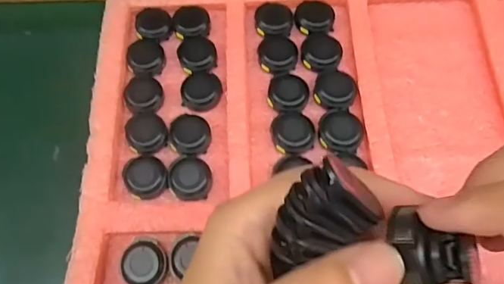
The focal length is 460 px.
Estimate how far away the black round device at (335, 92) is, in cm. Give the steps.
Edges: (313, 90), (357, 90)
True size ~ 3.2 cm
Apparent size = 357 - 313 = 44 px
Depth = focal length * true size / apparent size = 460 * 3.2 / 44 = 33.5 cm
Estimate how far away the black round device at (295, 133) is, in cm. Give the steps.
Edges: (270, 133), (315, 133)
True size ~ 3.2 cm
Apparent size = 315 - 270 = 45 px
Depth = focal length * true size / apparent size = 460 * 3.2 / 45 = 32.7 cm
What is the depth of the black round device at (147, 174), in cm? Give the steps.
Edges: (122, 177), (167, 177)
True size ~ 3.1 cm
Apparent size = 167 - 122 = 45 px
Depth = focal length * true size / apparent size = 460 * 3.1 / 45 = 31.7 cm
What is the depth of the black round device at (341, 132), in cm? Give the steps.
Edges: (317, 132), (364, 132)
True size ~ 3.2 cm
Apparent size = 364 - 317 = 47 px
Depth = focal length * true size / apparent size = 460 * 3.2 / 47 = 31.3 cm
